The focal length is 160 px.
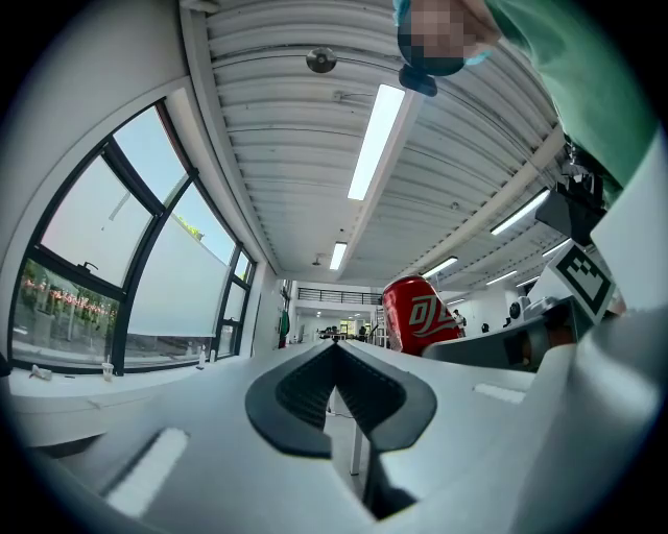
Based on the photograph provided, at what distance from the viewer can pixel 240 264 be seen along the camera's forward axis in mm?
3140

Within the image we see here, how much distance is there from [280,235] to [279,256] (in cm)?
104.9

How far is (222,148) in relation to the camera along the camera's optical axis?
1280 millimetres

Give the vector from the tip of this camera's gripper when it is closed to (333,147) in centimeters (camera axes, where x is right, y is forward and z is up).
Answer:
(1.1, 138.5, 132.0)

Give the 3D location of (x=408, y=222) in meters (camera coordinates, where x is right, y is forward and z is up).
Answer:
(1.331, 2.526, 0.704)

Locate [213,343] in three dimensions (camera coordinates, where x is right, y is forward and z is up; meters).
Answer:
(-1.907, 2.024, -1.304)

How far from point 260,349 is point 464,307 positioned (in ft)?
22.970

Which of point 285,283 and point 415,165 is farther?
point 285,283

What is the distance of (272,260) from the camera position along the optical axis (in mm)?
3988

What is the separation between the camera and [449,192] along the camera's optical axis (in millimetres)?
1834

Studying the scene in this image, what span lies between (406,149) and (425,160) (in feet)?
0.921

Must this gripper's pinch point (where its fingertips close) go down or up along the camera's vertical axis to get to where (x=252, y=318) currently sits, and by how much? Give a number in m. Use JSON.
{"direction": "down", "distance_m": 1.174}

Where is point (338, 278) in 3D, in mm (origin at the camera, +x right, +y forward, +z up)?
(216, 4906, -499)

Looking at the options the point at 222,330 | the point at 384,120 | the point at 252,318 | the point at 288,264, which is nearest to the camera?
the point at 384,120

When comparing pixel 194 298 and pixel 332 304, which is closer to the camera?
pixel 194 298

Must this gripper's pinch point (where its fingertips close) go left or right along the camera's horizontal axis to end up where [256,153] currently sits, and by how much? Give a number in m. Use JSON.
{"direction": "left", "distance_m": 0.905}

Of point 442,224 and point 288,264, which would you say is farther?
point 288,264

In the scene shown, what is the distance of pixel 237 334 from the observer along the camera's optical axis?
292.7cm

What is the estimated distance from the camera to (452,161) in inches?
55.55

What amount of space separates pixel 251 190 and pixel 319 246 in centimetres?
185.2

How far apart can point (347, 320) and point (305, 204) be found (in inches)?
166.75

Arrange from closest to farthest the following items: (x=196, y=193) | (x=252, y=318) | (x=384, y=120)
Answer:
(x=384, y=120) → (x=196, y=193) → (x=252, y=318)

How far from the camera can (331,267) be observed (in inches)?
142.79

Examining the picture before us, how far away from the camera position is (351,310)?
5167 millimetres

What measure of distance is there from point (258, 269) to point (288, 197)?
215.0cm

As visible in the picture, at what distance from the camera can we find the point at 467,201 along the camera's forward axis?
6.259 ft

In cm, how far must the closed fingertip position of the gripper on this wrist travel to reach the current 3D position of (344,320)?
554.3
